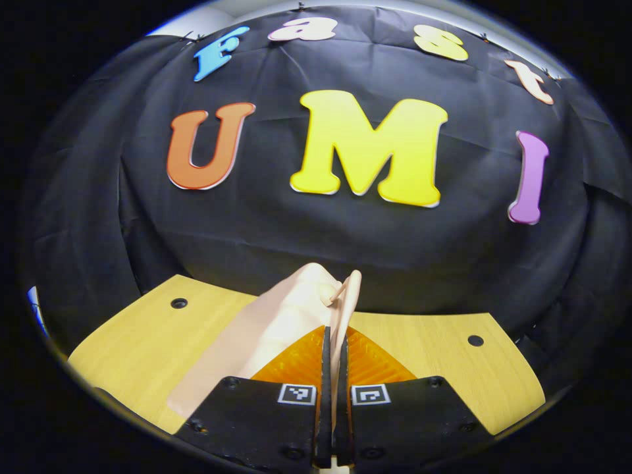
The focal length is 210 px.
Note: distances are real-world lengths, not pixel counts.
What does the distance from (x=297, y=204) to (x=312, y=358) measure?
41.8 cm

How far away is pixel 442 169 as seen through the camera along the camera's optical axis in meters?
0.393

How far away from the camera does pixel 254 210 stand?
0.508 meters

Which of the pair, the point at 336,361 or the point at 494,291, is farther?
the point at 494,291

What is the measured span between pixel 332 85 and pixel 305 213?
1.236 feet

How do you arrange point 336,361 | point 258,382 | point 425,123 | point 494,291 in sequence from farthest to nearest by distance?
point 494,291 > point 425,123 > point 336,361 > point 258,382

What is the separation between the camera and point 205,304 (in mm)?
519

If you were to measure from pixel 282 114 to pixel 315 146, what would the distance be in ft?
0.457

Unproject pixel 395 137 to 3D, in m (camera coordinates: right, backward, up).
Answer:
(0.170, -0.397, 0.253)

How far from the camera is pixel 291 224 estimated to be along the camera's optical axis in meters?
0.496

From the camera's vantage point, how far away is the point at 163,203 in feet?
1.828

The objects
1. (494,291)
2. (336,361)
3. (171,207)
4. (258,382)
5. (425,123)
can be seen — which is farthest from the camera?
(171,207)

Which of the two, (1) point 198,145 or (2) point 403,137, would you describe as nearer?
(2) point 403,137

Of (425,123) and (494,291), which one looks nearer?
(425,123)

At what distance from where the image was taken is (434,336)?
418 millimetres

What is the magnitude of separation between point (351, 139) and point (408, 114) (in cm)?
15.6

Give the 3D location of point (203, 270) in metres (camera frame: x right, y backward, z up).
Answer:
(-0.366, -0.602, -0.120)

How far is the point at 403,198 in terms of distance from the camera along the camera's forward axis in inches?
16.83

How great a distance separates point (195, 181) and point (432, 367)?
0.804 m

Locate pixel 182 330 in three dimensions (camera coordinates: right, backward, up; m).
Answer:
(-0.337, -0.392, -0.254)

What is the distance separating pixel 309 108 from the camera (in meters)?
0.416

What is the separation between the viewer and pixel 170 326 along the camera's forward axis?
392mm

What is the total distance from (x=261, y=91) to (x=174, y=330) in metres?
0.722
